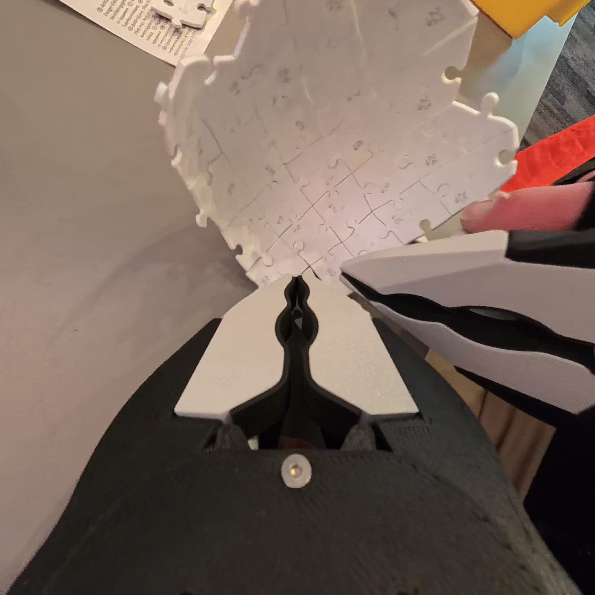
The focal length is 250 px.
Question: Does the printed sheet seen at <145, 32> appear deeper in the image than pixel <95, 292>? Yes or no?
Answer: Yes

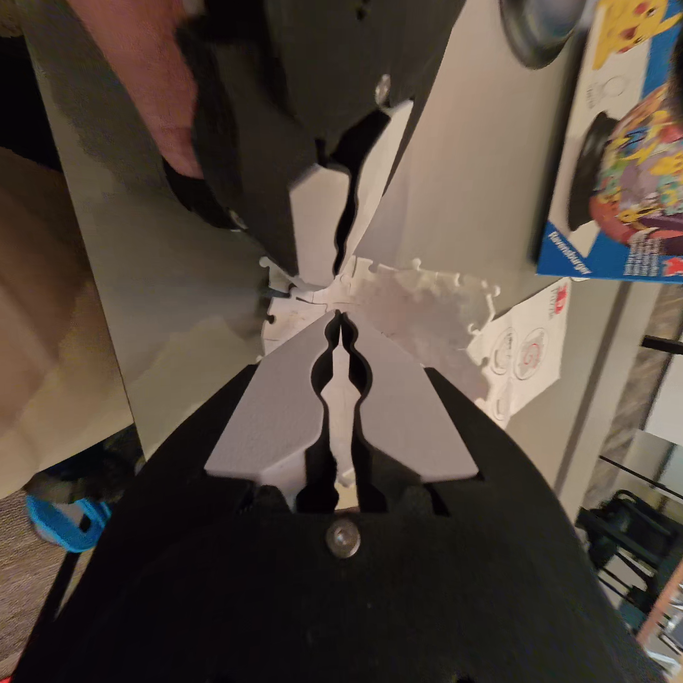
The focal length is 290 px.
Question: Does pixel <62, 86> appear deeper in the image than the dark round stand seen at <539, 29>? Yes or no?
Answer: No

